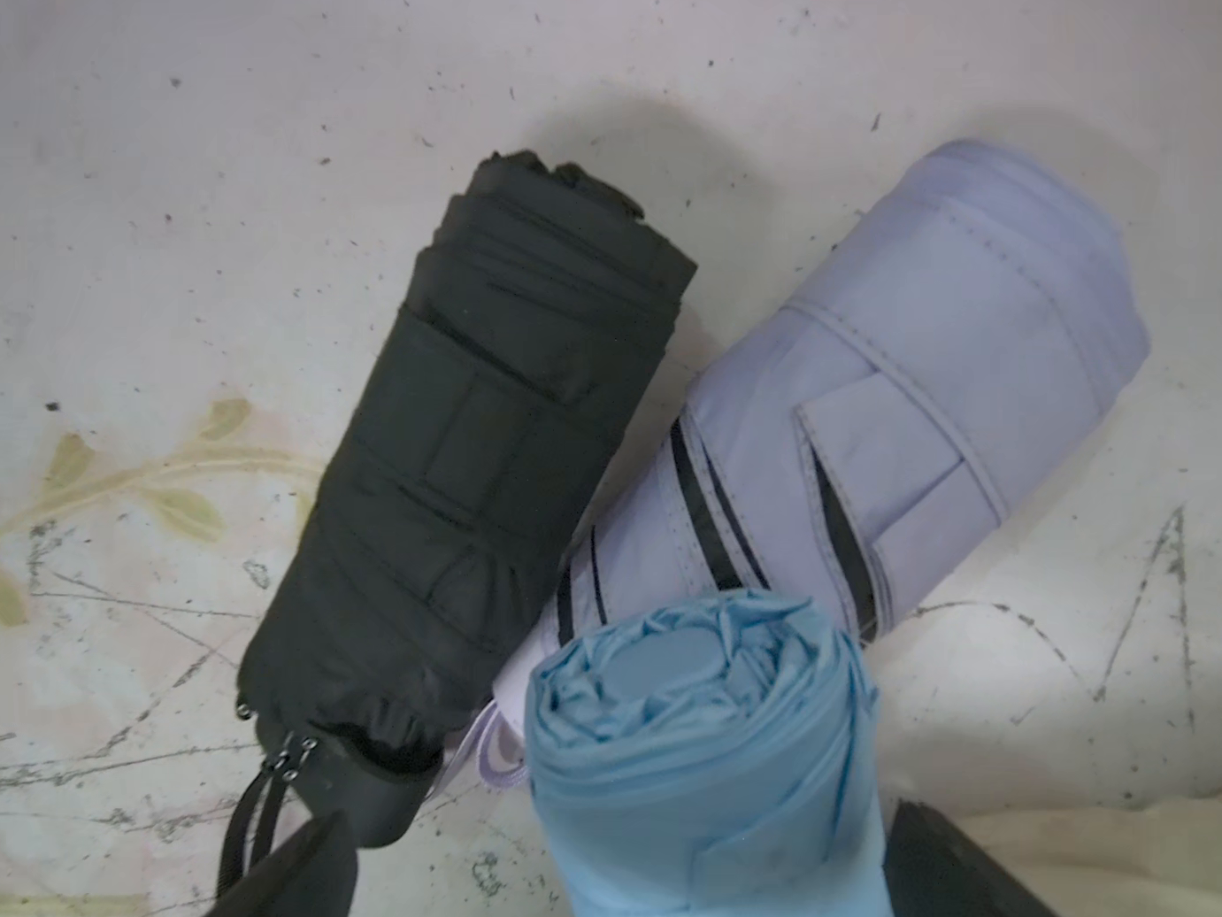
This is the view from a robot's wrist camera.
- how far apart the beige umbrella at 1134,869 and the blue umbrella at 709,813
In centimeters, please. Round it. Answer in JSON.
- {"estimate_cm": 10}
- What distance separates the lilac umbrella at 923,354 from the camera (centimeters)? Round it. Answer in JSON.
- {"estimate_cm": 12}
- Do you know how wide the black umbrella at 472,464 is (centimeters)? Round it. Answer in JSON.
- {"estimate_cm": 5}
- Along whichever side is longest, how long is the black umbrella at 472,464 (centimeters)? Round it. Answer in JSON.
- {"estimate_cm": 15}
